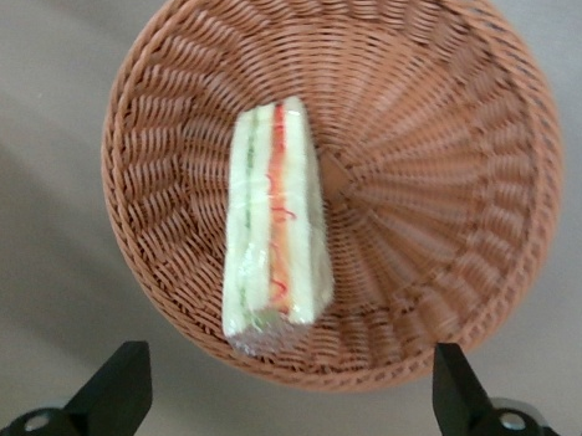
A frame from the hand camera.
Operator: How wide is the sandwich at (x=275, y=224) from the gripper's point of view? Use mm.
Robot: Something like 64 mm.
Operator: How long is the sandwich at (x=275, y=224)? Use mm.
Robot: Roughly 155 mm.
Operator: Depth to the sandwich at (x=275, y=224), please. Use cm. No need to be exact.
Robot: The sandwich at (x=275, y=224) sits about 28 cm away.
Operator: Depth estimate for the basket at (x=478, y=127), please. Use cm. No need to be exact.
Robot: Estimated at 32 cm.
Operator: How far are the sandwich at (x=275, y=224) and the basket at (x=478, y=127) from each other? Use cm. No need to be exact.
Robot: Best guess: 15 cm.
